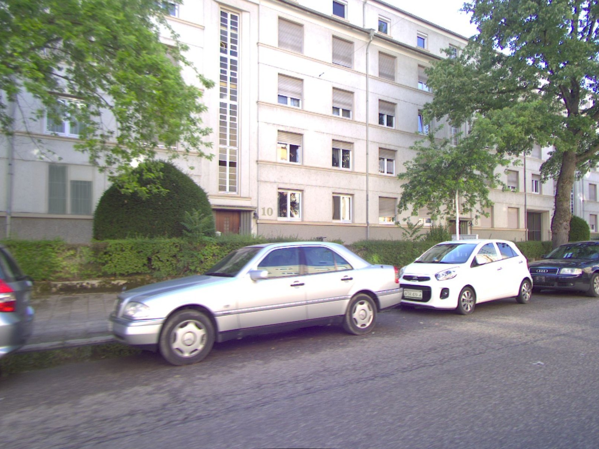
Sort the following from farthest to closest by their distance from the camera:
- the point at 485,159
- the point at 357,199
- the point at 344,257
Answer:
the point at 357,199 → the point at 485,159 → the point at 344,257

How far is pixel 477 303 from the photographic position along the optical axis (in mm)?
7765

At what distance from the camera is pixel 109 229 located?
10.7 metres

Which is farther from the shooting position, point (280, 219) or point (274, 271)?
point (280, 219)

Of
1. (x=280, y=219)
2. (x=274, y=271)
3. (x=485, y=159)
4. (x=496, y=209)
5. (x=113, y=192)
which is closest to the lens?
(x=274, y=271)

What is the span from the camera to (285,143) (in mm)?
20396

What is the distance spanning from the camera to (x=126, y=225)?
34.7ft

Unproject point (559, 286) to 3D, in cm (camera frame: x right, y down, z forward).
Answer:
(747, 170, 1055)

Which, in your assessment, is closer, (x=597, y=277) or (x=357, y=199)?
(x=597, y=277)

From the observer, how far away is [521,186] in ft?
104

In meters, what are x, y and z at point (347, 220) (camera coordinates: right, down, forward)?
(2.87, -0.24, 22.03)

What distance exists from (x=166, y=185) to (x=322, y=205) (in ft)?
37.3

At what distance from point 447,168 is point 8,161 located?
16.7m

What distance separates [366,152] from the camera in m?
23.0

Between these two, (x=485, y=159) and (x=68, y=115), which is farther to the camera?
(x=485, y=159)

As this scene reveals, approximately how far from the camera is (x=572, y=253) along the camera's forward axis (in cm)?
995

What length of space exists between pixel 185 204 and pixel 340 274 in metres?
7.14

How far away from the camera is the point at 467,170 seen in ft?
50.8

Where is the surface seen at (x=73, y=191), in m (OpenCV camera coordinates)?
(-9.31, -1.29, 15.24)

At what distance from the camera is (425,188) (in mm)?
14073

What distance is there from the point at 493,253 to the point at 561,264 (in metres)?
3.04

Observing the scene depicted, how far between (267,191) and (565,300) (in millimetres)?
14114

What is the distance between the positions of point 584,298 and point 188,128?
32.7ft
